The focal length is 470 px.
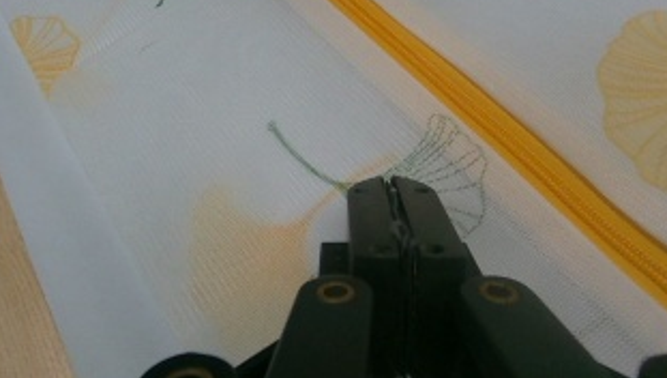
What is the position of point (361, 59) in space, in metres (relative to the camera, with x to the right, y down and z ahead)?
(0.008, -0.037, 0.133)

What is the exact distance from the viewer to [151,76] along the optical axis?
0.481 ft

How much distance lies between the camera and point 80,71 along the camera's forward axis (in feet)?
0.504

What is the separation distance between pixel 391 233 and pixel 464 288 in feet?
0.056

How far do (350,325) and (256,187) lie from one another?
0.068 meters

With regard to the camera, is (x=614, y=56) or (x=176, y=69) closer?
(x=614, y=56)

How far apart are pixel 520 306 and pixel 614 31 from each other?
93 mm

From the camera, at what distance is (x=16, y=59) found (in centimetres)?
16.3

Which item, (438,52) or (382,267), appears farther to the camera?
(438,52)

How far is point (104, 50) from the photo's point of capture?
155 mm

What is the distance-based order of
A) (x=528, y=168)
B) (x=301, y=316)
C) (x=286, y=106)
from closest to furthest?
(x=301, y=316) < (x=528, y=168) < (x=286, y=106)

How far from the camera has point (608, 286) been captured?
0.095m

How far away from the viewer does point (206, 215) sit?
12.3cm

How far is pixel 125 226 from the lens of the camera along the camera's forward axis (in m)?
0.127

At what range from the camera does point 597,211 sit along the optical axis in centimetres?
10.2

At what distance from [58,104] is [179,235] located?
2.63 inches

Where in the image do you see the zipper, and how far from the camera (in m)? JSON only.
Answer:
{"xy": [496, 121], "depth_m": 0.116}

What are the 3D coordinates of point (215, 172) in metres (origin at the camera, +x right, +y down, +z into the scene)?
(-0.032, -0.004, 0.128)
